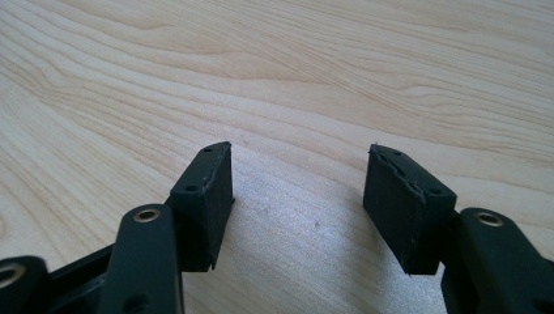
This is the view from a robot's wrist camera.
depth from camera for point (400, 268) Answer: 9.5cm.
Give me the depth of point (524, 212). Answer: 10.6cm.
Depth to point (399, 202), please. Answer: 7.4cm.
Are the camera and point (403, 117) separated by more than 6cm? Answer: Yes.
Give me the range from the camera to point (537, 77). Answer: 15.2cm.
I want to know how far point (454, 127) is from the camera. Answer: 13.0cm.
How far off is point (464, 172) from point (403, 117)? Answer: 3.5cm.
